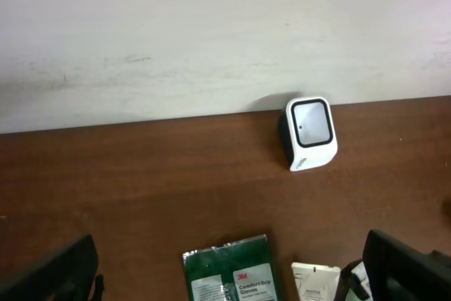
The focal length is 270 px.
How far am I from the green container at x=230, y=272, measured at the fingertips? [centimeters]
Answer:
37.5
